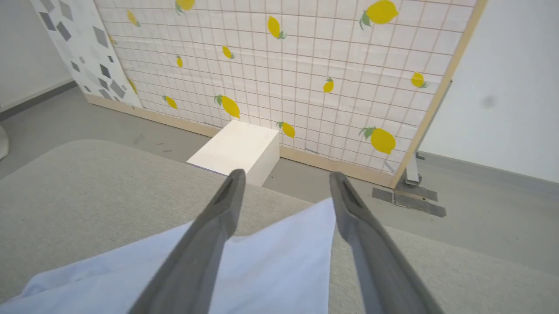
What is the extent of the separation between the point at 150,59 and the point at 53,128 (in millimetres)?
844

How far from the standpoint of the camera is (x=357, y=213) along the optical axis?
8.3cm

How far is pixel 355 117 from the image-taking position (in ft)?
2.284

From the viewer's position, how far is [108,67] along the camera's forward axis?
1039 millimetres

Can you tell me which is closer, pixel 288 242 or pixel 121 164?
pixel 288 242

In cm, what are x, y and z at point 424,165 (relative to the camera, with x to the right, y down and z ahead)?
(60.4, 3.8, 88.5)

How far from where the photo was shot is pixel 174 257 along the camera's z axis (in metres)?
0.062

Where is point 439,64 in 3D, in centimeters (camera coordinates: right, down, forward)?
(39.8, -22.7, 52.2)

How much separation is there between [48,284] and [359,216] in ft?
1.177

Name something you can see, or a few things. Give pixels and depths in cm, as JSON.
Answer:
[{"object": "white box", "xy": [238, 148], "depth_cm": 78.5}]

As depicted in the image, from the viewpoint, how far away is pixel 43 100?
4.733 ft

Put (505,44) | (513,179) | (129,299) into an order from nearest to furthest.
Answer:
(129,299)
(505,44)
(513,179)

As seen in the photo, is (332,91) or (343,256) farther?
(332,91)

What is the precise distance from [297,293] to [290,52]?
2.062 feet

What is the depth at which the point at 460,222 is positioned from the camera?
68.7cm

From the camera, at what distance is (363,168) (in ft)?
2.648

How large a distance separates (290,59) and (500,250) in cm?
85.8

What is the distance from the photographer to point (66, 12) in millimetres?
911
